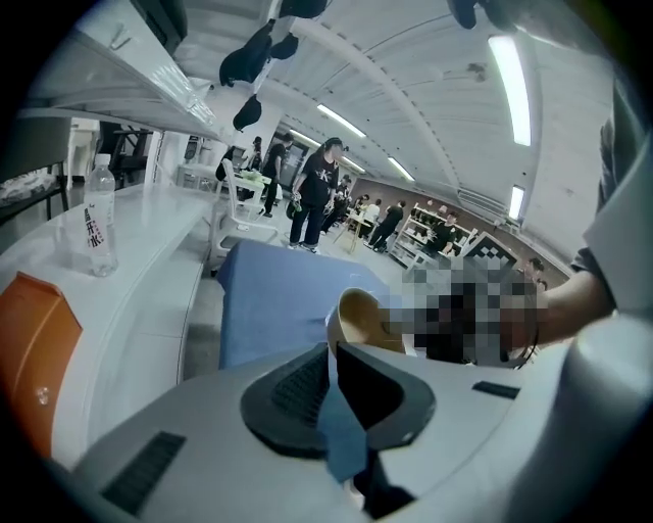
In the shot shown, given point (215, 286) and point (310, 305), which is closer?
point (310, 305)

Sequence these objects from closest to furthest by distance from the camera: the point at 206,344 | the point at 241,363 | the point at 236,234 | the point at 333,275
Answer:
the point at 241,363
the point at 333,275
the point at 206,344
the point at 236,234

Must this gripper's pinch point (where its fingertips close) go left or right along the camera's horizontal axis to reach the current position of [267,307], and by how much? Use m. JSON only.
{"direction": "left", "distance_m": 0.134}

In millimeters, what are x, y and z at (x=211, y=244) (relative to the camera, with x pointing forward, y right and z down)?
(1199, -1063, -189)

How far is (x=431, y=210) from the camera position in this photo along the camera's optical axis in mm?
3924

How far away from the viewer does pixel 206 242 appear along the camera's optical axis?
1.16 m

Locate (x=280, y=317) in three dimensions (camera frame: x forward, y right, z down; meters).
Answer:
(0.298, -0.099, 0.106)

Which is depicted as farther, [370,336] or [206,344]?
[206,344]

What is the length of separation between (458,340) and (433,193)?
5.41 m

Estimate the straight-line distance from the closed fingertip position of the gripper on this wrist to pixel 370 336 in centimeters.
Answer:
12.2

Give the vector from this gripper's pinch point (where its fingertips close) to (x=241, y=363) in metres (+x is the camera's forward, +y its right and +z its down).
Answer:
(0.076, -0.136, 0.091)

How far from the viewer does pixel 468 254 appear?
149 mm

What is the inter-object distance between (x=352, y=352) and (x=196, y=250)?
55.90 inches

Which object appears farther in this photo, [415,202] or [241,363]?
[415,202]

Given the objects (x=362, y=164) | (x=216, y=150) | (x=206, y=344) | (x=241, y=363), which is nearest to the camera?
(x=241, y=363)

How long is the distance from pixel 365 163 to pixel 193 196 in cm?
579.4

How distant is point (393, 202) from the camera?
475.1 cm

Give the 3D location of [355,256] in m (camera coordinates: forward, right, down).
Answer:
(3.219, 0.574, -0.178)

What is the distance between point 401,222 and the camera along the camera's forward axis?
470.6cm

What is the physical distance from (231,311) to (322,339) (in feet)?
0.61

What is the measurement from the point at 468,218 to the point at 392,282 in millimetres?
2948

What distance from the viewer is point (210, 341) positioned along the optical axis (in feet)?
2.31

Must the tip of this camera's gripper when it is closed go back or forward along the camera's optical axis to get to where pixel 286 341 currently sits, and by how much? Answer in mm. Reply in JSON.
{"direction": "forward", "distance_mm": 146}

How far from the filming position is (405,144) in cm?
281.6

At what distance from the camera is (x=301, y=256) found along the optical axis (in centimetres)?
57.1

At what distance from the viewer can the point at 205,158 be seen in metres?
2.79

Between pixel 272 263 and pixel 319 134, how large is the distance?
19.268ft
